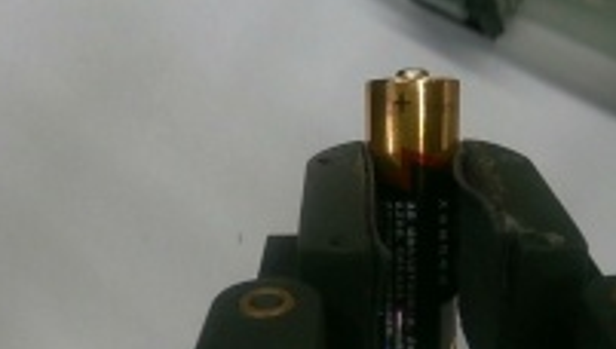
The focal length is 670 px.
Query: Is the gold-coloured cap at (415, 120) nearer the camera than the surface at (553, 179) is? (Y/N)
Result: Y
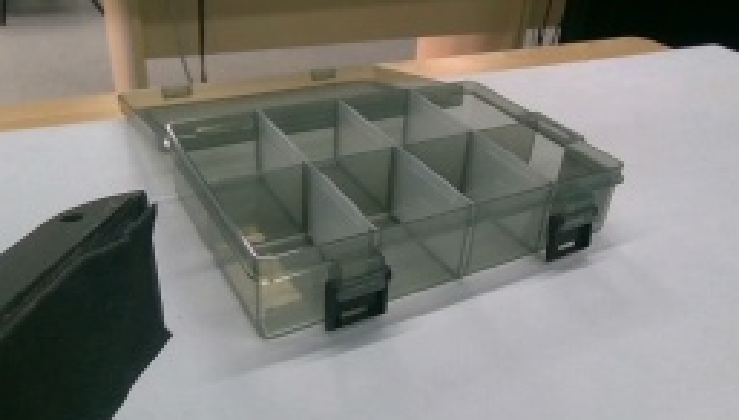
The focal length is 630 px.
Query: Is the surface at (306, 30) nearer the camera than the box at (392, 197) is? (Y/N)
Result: N
